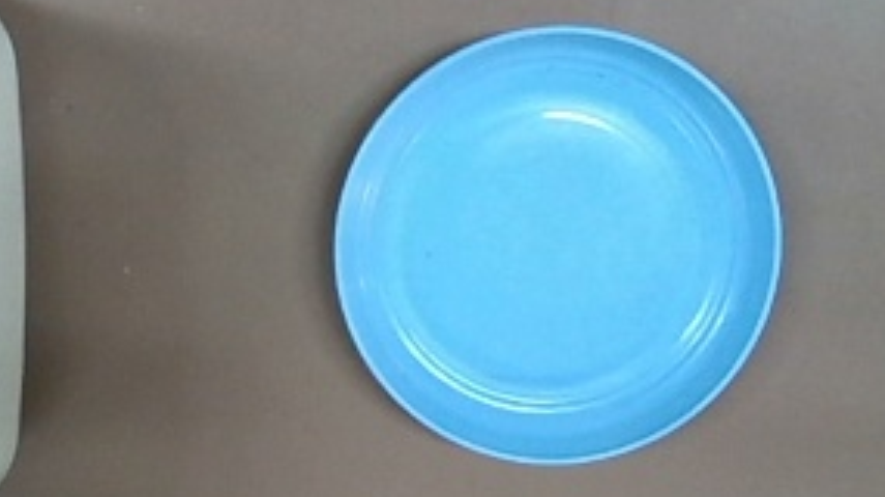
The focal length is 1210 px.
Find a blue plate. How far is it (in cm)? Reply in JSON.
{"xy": [560, 237], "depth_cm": 54.8}
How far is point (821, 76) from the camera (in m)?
0.543
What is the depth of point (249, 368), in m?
0.565
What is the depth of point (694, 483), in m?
0.573
